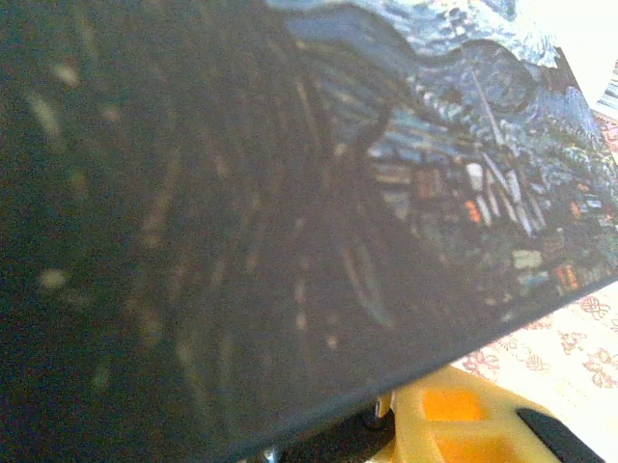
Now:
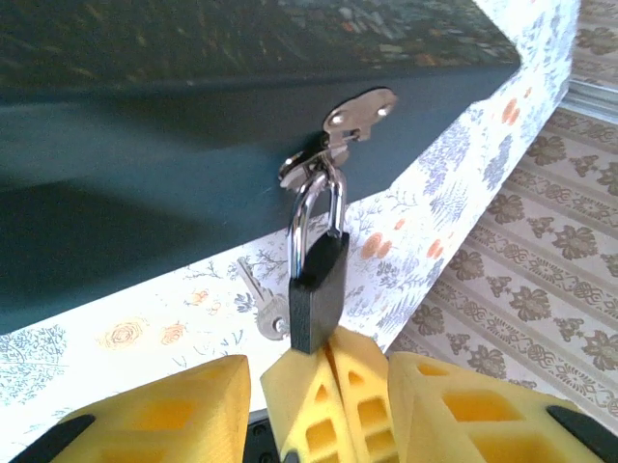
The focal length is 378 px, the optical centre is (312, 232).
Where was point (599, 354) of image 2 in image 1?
[598, 371]
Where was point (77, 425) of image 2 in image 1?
on the gripper
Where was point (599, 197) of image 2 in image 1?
out of view
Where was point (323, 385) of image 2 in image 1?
out of view
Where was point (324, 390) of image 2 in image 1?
out of view
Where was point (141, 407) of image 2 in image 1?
on the gripper
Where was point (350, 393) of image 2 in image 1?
out of view
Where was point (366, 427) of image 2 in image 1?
out of view
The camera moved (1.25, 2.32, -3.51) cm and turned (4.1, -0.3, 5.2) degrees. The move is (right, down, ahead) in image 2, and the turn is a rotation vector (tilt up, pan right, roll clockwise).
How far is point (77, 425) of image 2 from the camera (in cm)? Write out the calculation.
In image 1: it moves with the camera, so can't triangulate
Estimated depth ≈ 6.0 cm
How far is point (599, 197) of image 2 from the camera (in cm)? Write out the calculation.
In image 1: out of view, so can't triangulate
Estimated depth ≈ 69.3 cm
